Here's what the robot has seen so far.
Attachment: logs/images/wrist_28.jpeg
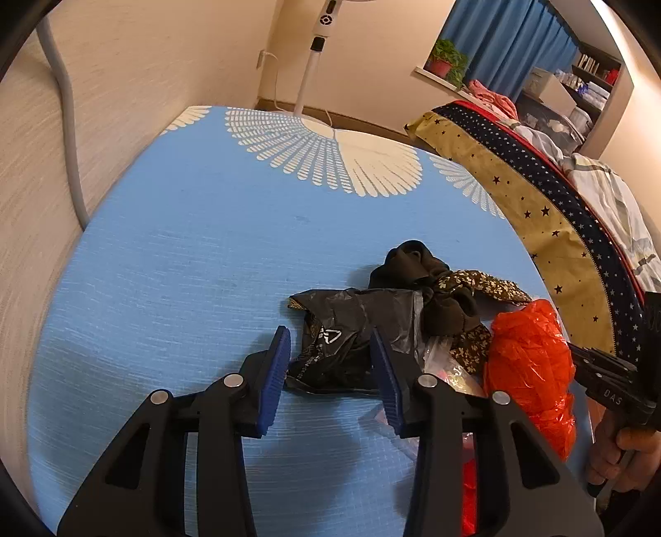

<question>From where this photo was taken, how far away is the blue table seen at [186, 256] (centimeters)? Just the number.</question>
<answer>12.8</answer>
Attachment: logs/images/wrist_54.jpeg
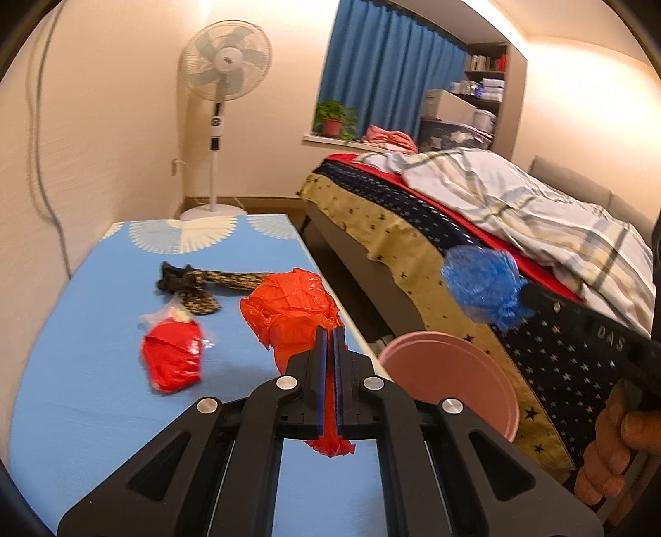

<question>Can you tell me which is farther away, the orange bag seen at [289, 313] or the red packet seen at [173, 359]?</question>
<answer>red packet</answer>
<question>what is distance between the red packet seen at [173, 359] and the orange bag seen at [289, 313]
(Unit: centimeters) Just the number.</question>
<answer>16.1</answer>
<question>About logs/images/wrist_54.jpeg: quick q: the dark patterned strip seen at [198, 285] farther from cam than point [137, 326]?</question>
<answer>Yes.</answer>
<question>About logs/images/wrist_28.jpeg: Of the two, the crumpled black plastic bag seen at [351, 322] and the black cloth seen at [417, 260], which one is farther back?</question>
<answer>black cloth</answer>
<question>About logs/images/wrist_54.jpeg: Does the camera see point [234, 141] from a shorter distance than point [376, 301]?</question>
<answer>No.</answer>
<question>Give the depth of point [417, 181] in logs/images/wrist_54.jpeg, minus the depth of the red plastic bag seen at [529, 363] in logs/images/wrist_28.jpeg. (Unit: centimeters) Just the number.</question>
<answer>52.0</answer>
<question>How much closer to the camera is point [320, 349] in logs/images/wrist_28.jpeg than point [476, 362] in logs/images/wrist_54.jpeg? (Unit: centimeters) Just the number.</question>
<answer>26.3</answer>
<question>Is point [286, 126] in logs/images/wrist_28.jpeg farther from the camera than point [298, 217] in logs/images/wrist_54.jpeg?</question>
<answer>No.</answer>
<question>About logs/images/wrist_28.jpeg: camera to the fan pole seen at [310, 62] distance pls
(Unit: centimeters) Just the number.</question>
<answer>77.2</answer>
